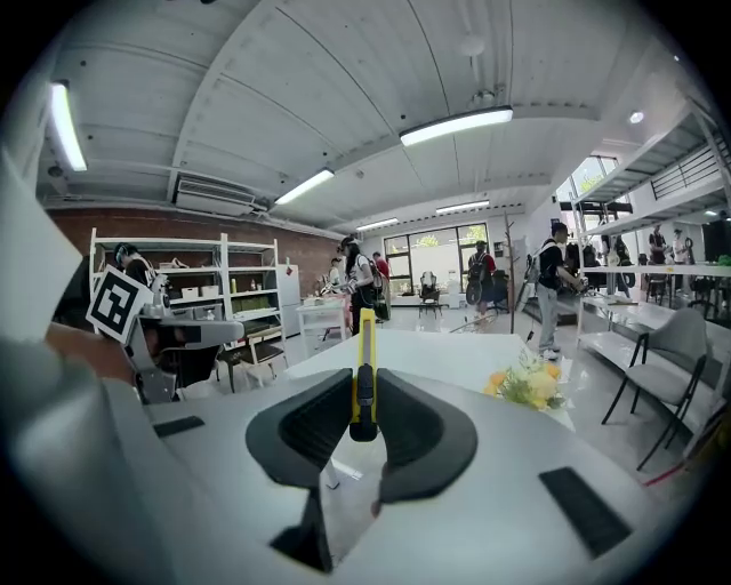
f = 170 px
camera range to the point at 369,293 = 7.2 ft
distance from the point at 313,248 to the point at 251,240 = 5.9 ft
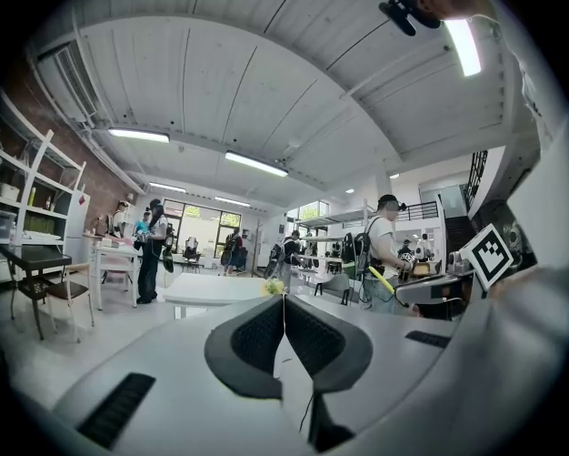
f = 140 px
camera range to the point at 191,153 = 8.2 ft
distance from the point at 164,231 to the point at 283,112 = 7.8 ft
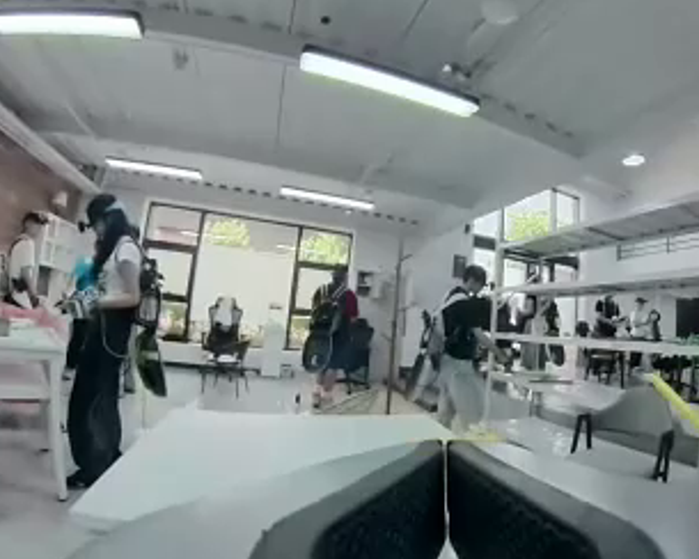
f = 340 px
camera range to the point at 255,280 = 18.1 ft
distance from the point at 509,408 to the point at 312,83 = 12.3 ft
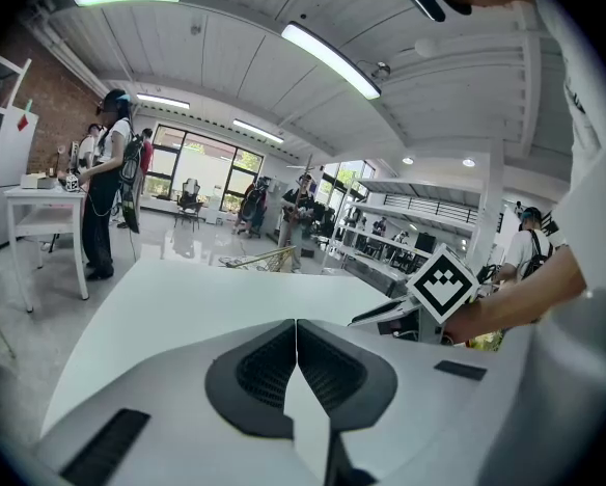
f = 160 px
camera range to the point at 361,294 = 1.9 ft
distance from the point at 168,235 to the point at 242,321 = 10.6 ft
